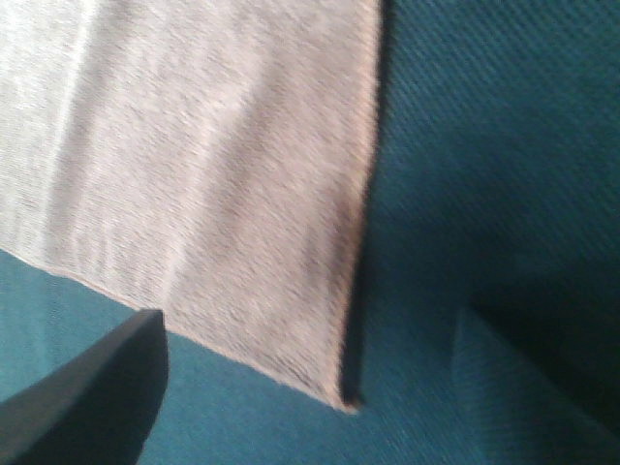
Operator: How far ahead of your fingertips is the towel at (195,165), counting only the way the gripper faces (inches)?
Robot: Measured along the approach axis, the fingertips are short of the towel at (195,165) by 2.0 in.
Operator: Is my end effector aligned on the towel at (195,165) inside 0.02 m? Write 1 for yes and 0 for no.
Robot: 0
